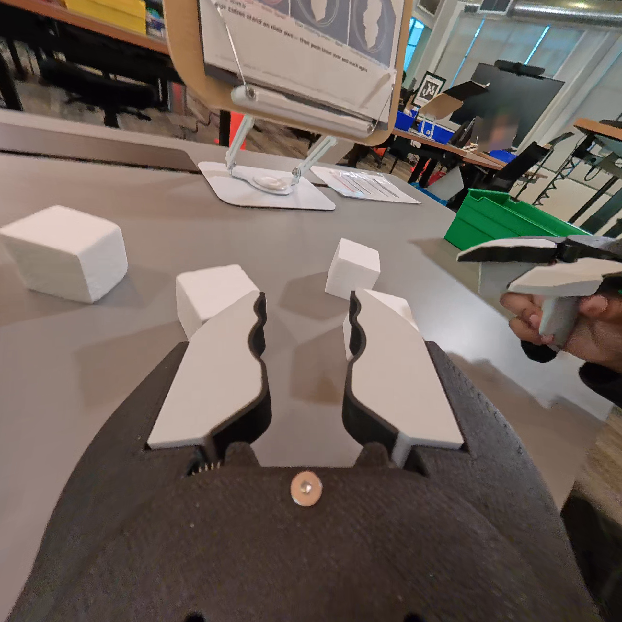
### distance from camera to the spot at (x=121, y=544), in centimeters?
approx. 4.3 cm

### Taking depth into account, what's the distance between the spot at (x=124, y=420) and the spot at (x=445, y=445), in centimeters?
approx. 7.9 cm

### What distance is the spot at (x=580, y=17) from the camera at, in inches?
approx. 169.6 in

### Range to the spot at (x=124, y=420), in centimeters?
approx. 6.6 cm

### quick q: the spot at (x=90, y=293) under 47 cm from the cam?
yes

